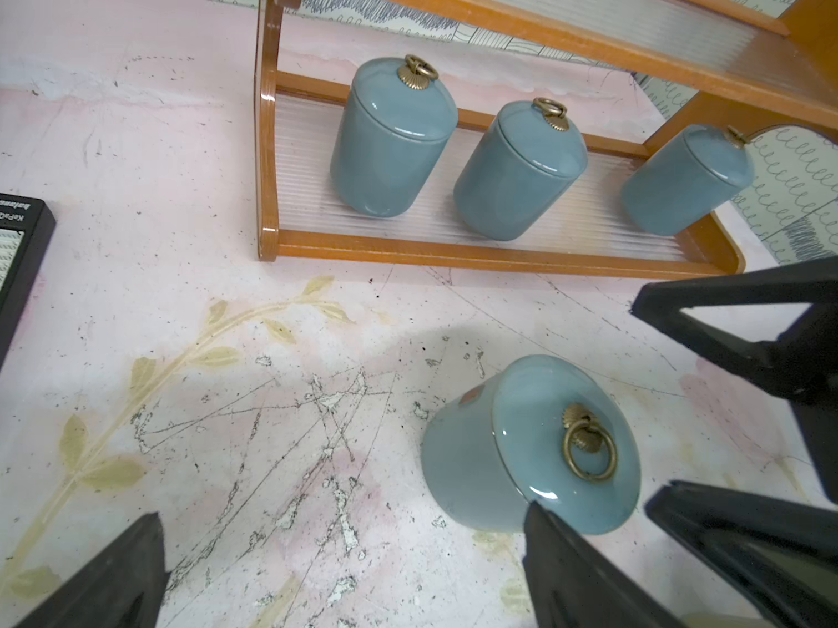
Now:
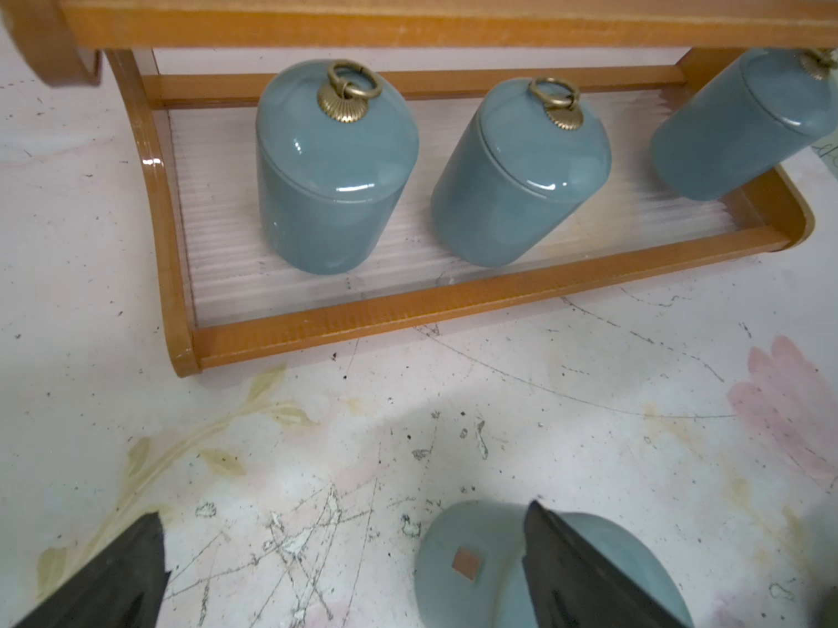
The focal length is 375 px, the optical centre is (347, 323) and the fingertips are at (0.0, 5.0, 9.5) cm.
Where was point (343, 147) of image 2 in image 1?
[410, 105]
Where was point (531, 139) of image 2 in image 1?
[534, 134]
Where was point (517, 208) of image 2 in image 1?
[523, 182]
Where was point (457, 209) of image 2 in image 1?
[474, 191]
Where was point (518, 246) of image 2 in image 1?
[517, 225]
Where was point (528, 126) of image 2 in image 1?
[532, 126]
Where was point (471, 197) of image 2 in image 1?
[487, 176]
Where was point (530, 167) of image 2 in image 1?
[534, 153]
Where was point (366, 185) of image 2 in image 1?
[420, 134]
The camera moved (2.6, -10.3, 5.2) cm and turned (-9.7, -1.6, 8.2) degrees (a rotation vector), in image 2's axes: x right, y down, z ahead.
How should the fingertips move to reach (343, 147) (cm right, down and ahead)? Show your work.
In image 1: (410, 105)
Lens distortion: small
With the camera's turn undone = (410, 105) rotated by (9.7, 1.6, -8.2) degrees = (389, 0)
Shift in y = 0 - 147 = -147 px
Pixels from centre = 0 - 323 = -323 px
Depth = (focal length · move down - pixels from centre · move ahead) / shift = (375 · (-10.3) - (-323) · 5.2) / (-147) = (-3862.5 - (-1679.6)) / (-147) = -2182.9 / (-147) = 14.8 cm
Right of the camera ≈ -0.1 cm
Down from the camera ≈ -6.5 cm
From the fingertips = (right, down, depth) - fingertips = (-0.1, -6.5, 14.8) - (0.0, 5.0, 9.5) = (-0.1, -11.5, 5.3) cm
If I closed now, would that point be between the fingertips? no
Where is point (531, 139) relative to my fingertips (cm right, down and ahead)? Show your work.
In image 1: (534, 134)
Lens distortion: small
With the camera's turn undone = (534, 134) rotated by (9.7, 1.6, -8.2) degrees = (533, 12)
Shift in y = 12 - 139 = -127 px
Pixels from centre = 12 - 323 = -311 px
Depth = (focal length · move down - pixels from centre · move ahead) / shift = (375 · (-10.3) - (-311) · 5.2) / (-127) = (-3862.5 - (-1617.2)) / (-127) = -2245.3 / (-127) = 17.7 cm
Right of the camera ≈ 8.7 cm
Down from the camera ≈ -8.1 cm
From the fingertips = (right, down, depth) - fingertips = (8.7, -8.1, 17.7) - (0.0, 5.0, 9.5) = (8.7, -13.1, 8.2) cm
If I closed now, would that point be between the fingertips? no
